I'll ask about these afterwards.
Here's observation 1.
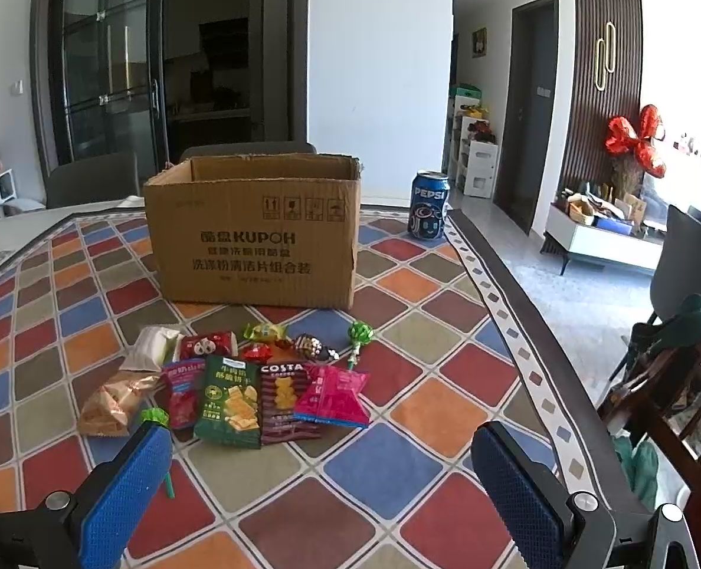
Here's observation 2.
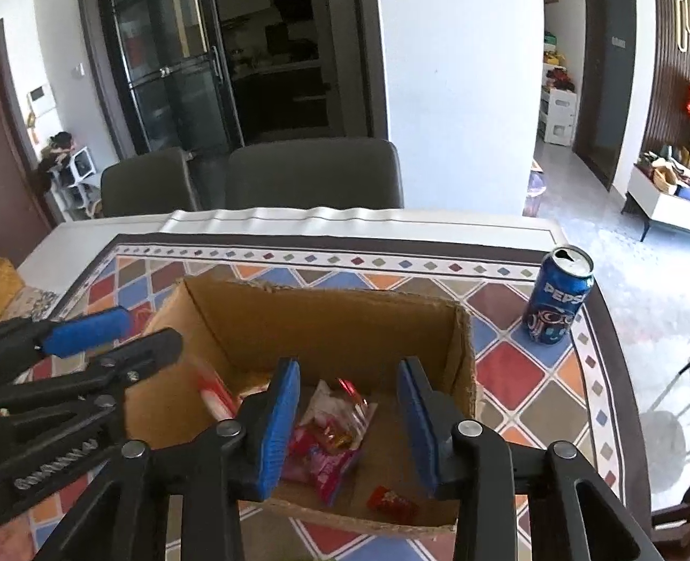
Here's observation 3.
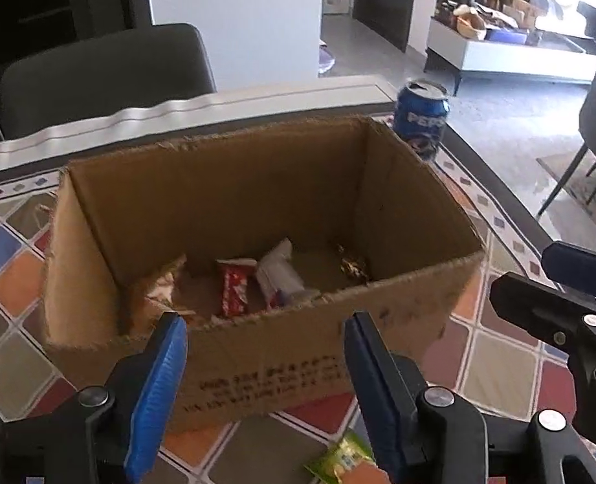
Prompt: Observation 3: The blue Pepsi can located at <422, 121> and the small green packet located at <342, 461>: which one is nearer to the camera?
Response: the small green packet

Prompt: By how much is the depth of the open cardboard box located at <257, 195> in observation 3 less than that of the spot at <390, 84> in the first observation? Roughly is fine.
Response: 1.0 m

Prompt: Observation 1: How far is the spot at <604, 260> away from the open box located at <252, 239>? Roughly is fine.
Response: 2.5 m

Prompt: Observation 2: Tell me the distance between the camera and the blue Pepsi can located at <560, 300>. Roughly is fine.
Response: 0.3 m

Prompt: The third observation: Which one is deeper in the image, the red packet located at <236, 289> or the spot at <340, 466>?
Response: the red packet located at <236, 289>

